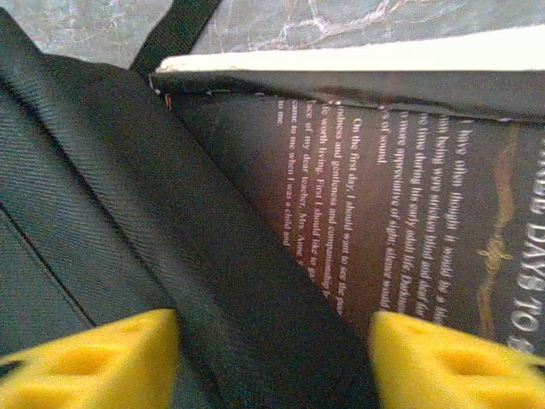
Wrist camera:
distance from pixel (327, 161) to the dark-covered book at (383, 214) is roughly 1 in
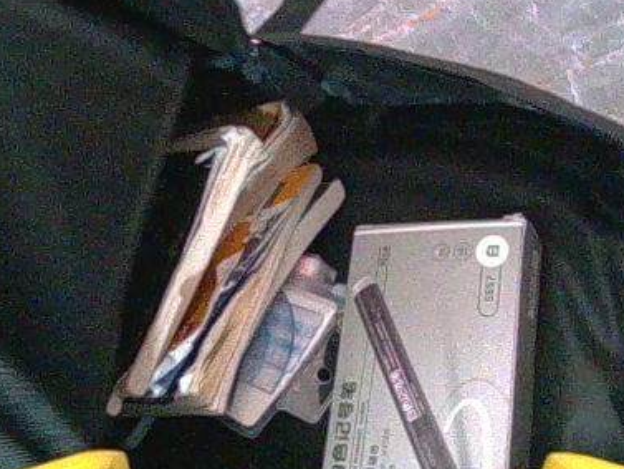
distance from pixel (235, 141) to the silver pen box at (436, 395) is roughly 6 in
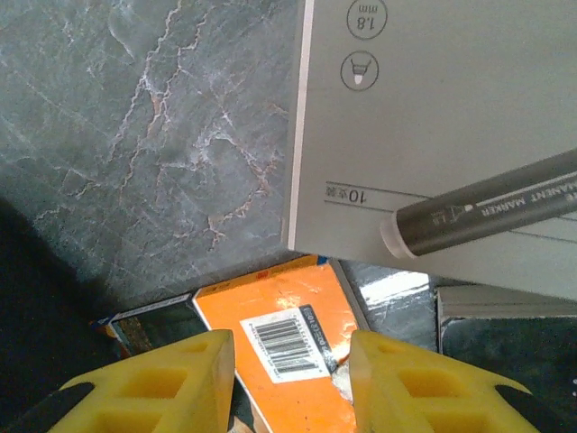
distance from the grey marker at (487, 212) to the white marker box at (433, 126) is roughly 1 in
